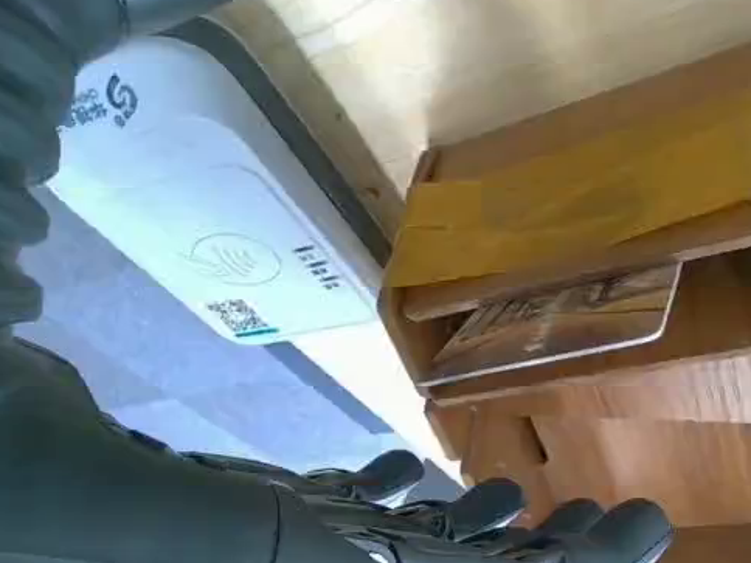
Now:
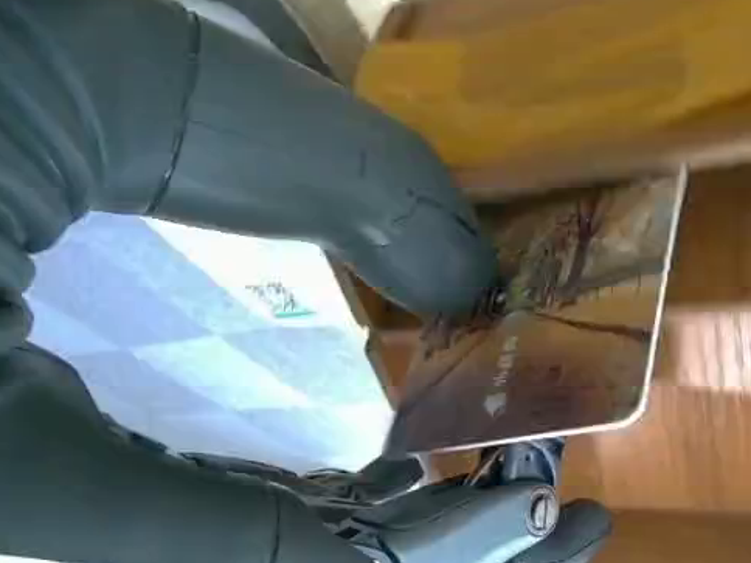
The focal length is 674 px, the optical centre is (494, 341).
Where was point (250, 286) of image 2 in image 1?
[214, 305]
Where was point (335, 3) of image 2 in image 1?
[288, 43]
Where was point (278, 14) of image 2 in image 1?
[238, 51]
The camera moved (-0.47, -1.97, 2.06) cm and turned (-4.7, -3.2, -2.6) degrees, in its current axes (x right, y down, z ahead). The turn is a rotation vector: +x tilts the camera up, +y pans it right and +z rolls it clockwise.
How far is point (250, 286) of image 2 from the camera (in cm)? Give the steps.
Same point in image 1: (214, 305)
Lens distortion: small
With the camera's turn undone = (214, 305) rotated by (4.7, 3.2, 2.6) degrees = (258, 239)
Shift in y = 239 - 286 = -47 px
Pixels from centre = 239 - 341 = -102 px
Depth = (focal length * move down - pixels from centre * move ahead) / shift = (674 * (-1.97) - (-102) * 2.06) / (-47) = (-1327.78 - (-210.12)) / (-47) = -1117.66 / (-47) = 23.8 cm
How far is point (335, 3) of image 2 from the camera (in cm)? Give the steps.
Same point in image 1: (288, 43)
Lens distortion: small
With the camera's turn undone = (288, 43) rotated by (4.7, 3.2, 2.6) degrees = (336, -29)
Shift in y = -29 - 3 = -32 px
Pixels from centre = -29 - 341 = -370 px
Depth = (focal length * move down - pixels from centre * move ahead) / shift = (674 * (-1.97) - (-370) * 2.06) / (-32) = (-1327.78 - (-762.2)) / (-32) = -565.58 / (-32) = 17.7 cm
